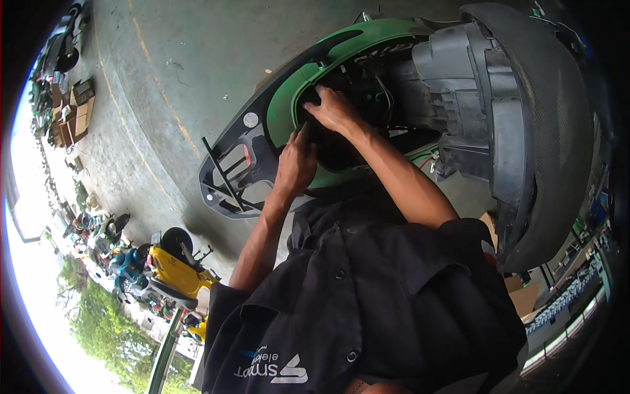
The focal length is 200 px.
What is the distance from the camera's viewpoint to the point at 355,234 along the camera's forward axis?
0.298 meters

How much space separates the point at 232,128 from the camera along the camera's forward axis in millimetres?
381

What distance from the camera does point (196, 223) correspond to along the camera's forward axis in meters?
2.069

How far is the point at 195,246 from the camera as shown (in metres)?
2.412

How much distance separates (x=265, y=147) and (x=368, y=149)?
20.8 centimetres

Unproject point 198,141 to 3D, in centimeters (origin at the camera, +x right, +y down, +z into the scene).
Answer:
(-94.6, -42.7, 137.5)

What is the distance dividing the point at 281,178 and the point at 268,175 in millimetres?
92

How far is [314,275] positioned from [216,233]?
6.709 feet

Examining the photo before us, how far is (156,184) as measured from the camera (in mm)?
1788

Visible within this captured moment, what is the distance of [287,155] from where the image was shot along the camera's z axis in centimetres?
36.3

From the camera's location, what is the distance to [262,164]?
423 millimetres

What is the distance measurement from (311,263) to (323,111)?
27.3 cm

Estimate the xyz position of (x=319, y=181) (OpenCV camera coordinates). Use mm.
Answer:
(7, -36, 533)

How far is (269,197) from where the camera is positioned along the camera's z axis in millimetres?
360

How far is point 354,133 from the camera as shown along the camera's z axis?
33.8 centimetres

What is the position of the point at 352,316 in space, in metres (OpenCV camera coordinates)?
(0.039, 0.132, 0.188)
